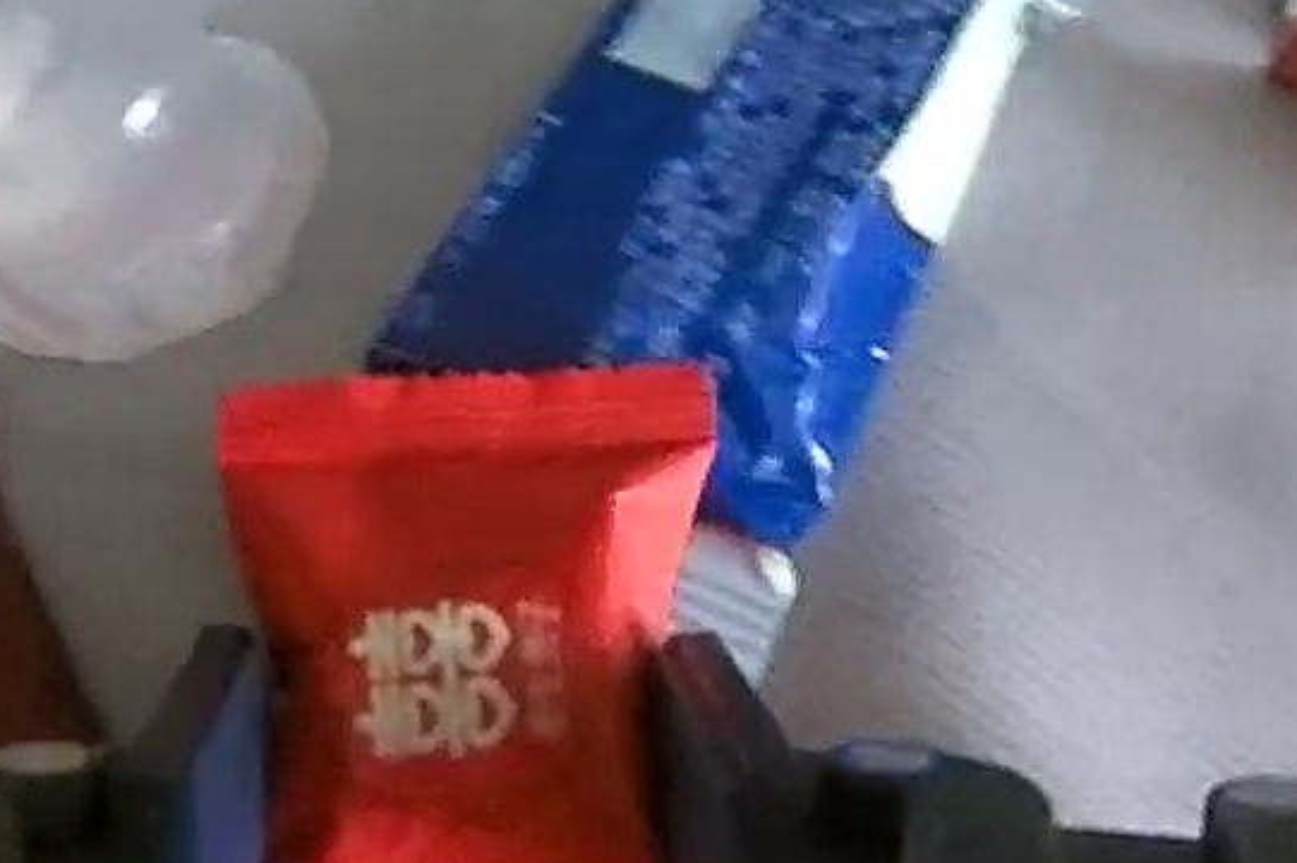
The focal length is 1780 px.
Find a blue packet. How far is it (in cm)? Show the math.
Pixel: (744, 178)
Opposite edges: (568, 70), (933, 256)
Span in pixels = √((933 - 568)² + (256 - 70)²) = 410 px
Physical span ≈ 4.6 cm
Distance = focal length · physical span / span in pixels = 1780 · 4.6 / 410 = 20.0 cm
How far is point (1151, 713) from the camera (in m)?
0.161
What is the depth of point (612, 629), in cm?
14.3
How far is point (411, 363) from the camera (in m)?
0.189
